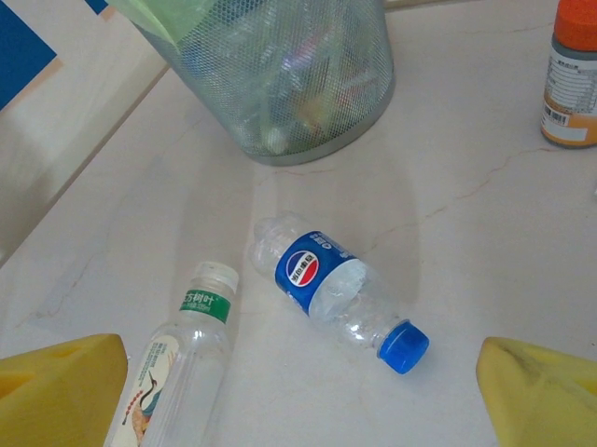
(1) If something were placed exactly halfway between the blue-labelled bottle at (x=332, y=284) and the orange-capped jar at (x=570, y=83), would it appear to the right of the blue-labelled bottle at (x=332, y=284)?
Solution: yes
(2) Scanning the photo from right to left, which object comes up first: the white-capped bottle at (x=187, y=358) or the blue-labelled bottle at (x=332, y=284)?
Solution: the blue-labelled bottle
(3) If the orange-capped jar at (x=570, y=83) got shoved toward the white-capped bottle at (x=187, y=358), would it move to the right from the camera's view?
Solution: no
